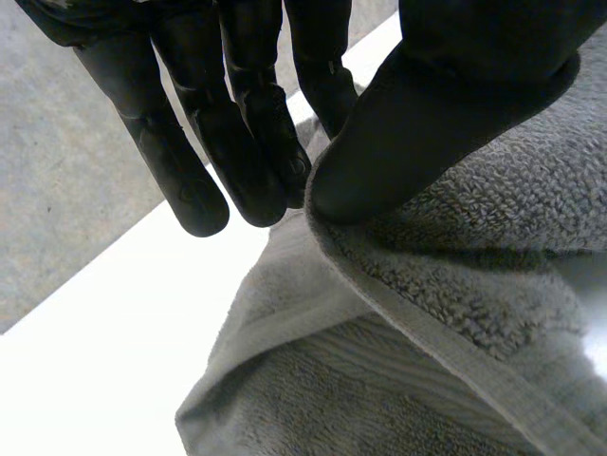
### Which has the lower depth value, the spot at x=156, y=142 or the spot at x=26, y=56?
spot at x=156, y=142

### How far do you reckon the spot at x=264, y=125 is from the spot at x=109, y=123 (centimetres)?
55.3

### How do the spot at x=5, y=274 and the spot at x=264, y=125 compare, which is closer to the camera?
spot at x=264, y=125

